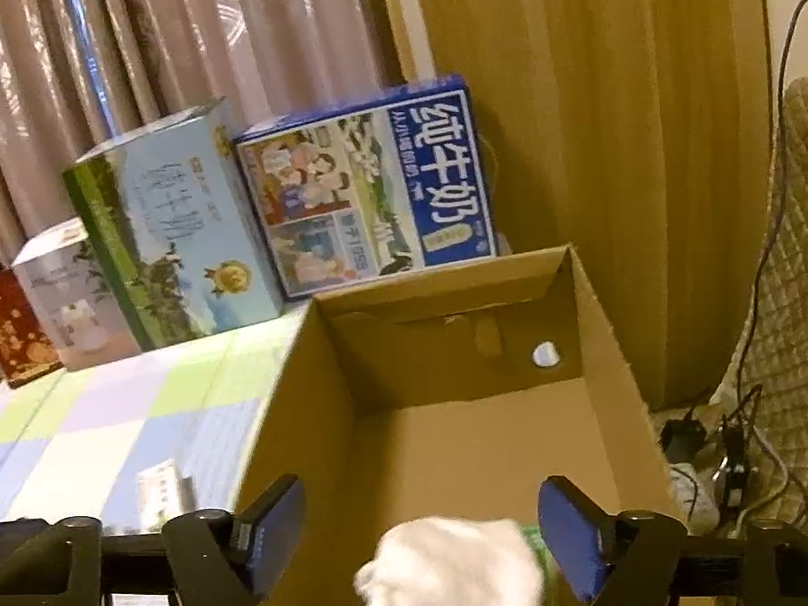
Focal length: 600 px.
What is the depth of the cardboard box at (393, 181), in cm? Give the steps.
Actual size: about 27.3 cm
Edges: (257, 211), (480, 163)
Apparent size = sqrt((480 - 257)^2 + (211 - 163)^2) = 228 px
Depth = focal length * actual size / apparent size = 600 * 27.3 / 228 = 71.8 cm
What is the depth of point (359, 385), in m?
0.52
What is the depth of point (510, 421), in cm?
49.3
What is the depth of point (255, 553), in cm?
9.1
